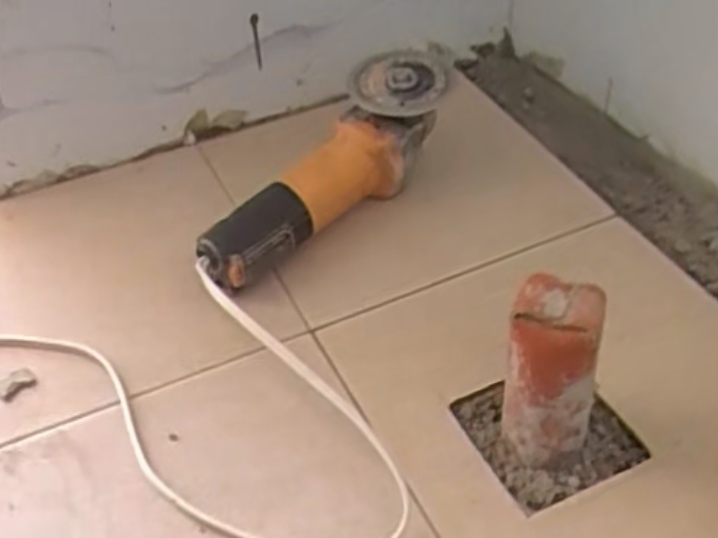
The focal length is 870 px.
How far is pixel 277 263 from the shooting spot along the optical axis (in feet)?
2.340

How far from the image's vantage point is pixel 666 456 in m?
0.584

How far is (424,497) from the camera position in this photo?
57.3 centimetres

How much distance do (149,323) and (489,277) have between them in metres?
0.278

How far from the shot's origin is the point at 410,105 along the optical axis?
73.7 centimetres

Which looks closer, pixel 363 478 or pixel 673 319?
pixel 363 478

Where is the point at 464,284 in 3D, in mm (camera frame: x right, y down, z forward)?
(87, 13, 719)

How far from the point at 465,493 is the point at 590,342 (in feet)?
0.454

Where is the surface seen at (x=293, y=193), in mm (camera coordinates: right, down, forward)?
(-54, -62, 721)

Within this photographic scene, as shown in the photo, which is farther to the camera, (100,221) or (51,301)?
(100,221)

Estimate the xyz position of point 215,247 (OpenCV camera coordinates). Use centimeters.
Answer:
(-11.2, -1.7, 68.6)

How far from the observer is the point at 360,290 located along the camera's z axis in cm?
71.3

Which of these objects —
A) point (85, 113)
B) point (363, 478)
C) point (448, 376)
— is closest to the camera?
point (363, 478)

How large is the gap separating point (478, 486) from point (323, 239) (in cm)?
25.6

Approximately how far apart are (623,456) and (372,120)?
0.335 metres

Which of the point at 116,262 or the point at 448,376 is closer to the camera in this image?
the point at 448,376

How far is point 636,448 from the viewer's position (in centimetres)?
59.7

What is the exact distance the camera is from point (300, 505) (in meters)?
0.568

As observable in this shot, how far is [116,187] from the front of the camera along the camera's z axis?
83.2cm

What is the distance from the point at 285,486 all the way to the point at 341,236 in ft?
0.811

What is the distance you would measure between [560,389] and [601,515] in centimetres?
9.4

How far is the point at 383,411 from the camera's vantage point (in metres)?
0.626

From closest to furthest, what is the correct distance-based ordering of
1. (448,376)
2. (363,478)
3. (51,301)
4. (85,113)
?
(363,478) < (448,376) < (51,301) < (85,113)
